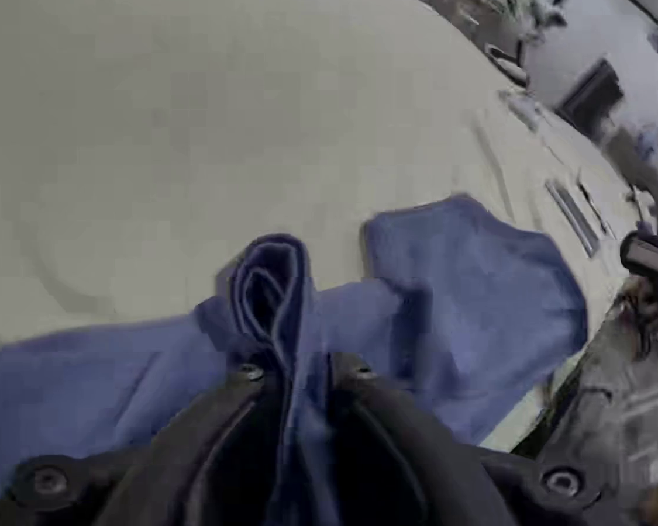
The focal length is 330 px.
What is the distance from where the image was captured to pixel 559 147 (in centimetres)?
55.6

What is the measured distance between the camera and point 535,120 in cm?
56.7

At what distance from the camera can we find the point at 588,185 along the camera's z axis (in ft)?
1.748

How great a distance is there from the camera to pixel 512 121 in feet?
1.587

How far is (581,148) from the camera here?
0.666 meters
